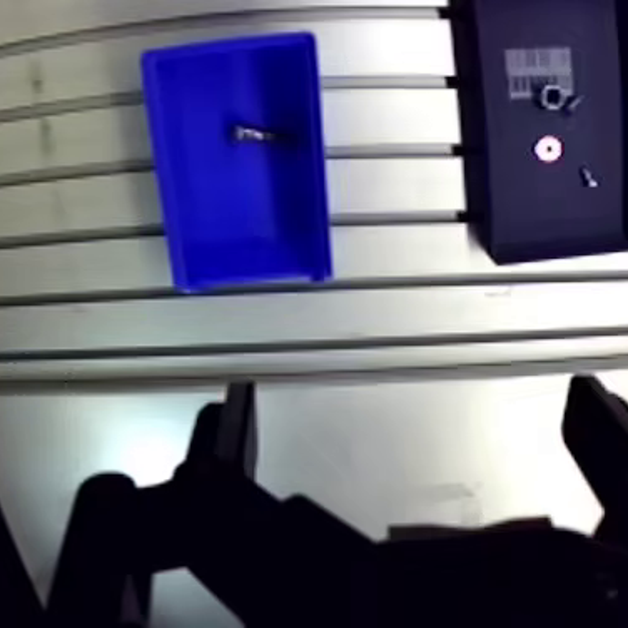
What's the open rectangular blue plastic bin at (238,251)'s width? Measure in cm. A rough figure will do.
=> My estimate is 10 centimetres.
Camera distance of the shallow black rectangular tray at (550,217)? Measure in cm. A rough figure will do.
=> Around 45 centimetres.
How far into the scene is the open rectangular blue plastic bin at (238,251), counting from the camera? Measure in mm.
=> About 455 millimetres from the camera.
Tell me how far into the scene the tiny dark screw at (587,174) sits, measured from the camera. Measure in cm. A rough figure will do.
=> I'd estimate 43 centimetres.
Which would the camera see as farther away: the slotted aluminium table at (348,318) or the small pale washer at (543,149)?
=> The slotted aluminium table is deeper.
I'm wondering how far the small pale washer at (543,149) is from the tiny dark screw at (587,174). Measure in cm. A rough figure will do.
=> Around 4 centimetres, point to point.
